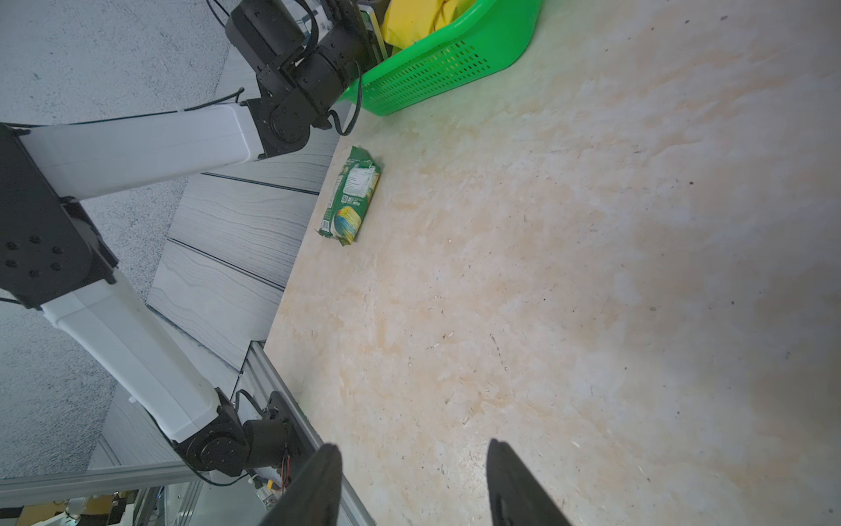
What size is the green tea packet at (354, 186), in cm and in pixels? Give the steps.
True size ≈ 14.8 cm
Opposite edges: (335, 238), (367, 152)
Apparent size = √((367 - 335)² + (238 - 152)²) = 92 px
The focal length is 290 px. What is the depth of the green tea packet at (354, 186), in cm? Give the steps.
Distance = focal length × true size / apparent size = 290 × 14.8 / 92 = 46.7 cm
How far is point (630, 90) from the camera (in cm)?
24.4
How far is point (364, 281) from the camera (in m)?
0.441
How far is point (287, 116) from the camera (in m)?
0.341
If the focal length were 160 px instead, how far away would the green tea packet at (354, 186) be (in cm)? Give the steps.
Distance = focal length × true size / apparent size = 160 × 14.8 / 92 = 25.7 cm
